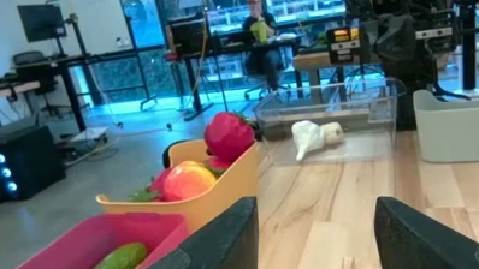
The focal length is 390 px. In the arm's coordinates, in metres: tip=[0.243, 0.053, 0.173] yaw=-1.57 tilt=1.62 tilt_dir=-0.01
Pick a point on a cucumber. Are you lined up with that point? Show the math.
Cucumber: at (125, 258)
Spot straight below the gripper: below the image
Offset right in the image ≈ -0.186 m
Offset up in the image ≈ 0.234 m
Image right, in the arm's axes = (cos(yaw), sin(yaw)) = (cos(-1.57), sin(-1.57)) = (0.001, -1.000)
Image up, in the arm's axes = (-sin(yaw), cos(yaw)) = (1.000, 0.001)
Move = offset right × image right + offset up × image up = -0.186 × (0.001, -1.000) + 0.234 × (1.000, 0.001) = (0.234, 0.186) m
Target = tip + move = (0.243, 0.053) + (0.234, 0.186) = (0.477, 0.239) m
Distance to move = √(0.234² + 0.186²) = 0.299 m
Lined up (within 0.02 m)? 0.299 ≥ 0.02, so no
